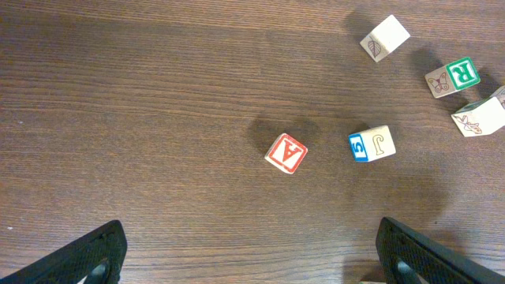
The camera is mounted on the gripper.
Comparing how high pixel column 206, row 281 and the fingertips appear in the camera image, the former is lower.
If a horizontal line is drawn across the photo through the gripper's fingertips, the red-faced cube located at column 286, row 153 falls above it.
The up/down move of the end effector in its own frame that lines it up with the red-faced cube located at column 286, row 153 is 4.7 centimetres down.
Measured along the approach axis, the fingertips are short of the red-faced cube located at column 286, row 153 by 15.0 centimetres.
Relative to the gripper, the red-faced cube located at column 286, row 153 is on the right.
